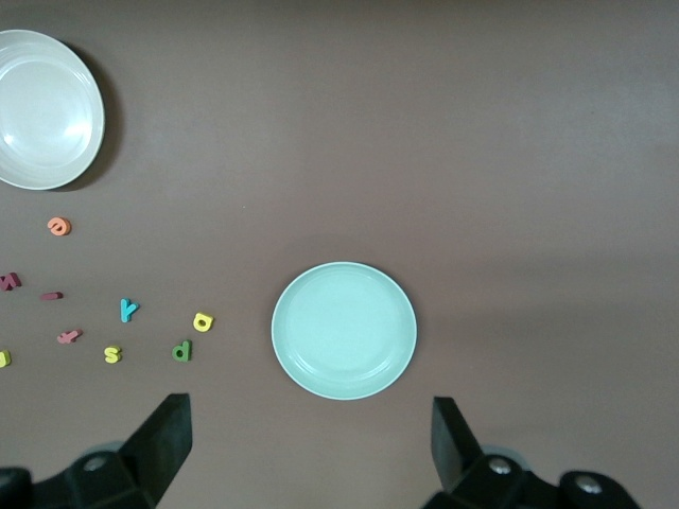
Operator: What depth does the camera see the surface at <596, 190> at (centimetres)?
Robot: Estimated at 53.9 cm.
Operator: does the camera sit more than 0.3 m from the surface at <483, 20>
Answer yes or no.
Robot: Yes
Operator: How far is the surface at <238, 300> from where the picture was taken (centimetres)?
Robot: It's 59.0 cm away.
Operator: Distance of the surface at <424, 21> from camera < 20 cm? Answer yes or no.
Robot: No
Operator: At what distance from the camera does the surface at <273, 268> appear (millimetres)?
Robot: Around 579 mm.
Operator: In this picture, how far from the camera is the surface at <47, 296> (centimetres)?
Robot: About 59.8 cm from the camera.
